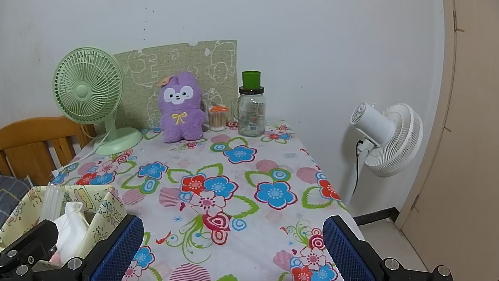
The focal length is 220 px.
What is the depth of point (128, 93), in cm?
68.7
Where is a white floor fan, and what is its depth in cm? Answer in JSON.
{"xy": [393, 132], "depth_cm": 60.2}
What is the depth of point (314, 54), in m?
0.67
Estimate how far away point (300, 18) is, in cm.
60.4
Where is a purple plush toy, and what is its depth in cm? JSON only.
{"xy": [182, 119], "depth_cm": 61.0}
